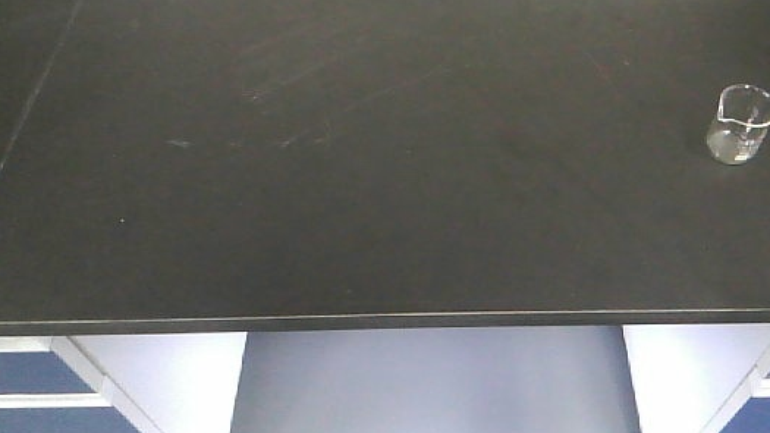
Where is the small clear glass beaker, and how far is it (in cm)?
(729, 144), 66.4 cm
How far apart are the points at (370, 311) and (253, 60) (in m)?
0.311
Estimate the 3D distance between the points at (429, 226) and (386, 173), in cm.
6.8
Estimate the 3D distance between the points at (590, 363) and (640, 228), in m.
0.806
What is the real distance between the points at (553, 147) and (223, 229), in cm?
29.5
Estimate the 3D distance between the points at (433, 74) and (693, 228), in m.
0.288
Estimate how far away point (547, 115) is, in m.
0.686
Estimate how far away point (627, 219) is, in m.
0.609
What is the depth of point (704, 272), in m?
0.582
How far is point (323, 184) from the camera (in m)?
0.634
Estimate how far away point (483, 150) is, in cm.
66.2
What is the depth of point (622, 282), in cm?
57.1
